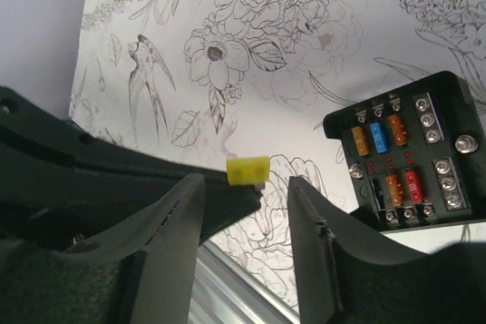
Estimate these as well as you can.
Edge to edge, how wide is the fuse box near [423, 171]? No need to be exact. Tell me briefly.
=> The fuse box near [423, 171]: about 3 inches.
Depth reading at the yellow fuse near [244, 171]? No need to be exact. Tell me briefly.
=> It's about 6 inches away.
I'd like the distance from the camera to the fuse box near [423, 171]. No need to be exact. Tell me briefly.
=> The camera is 8 inches from the fuse box near [423, 171].
